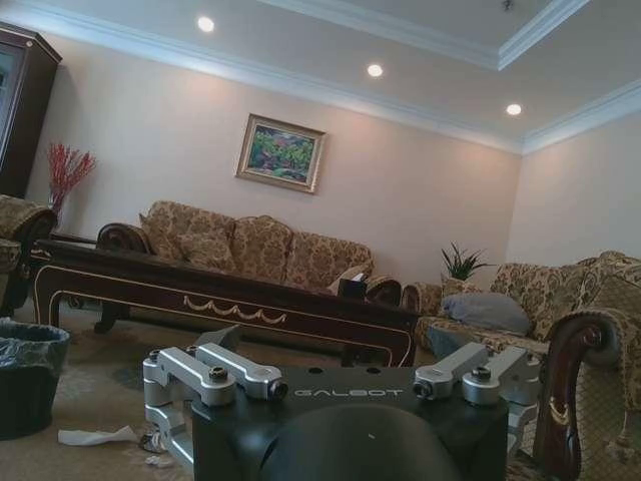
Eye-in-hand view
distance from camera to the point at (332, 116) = 4.0 meters
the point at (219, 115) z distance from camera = 3.8 meters
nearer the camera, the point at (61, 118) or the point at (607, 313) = the point at (607, 313)
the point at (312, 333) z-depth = 1.8 meters
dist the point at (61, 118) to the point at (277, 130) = 2.0 meters
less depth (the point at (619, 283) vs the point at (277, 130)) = the point at (619, 283)
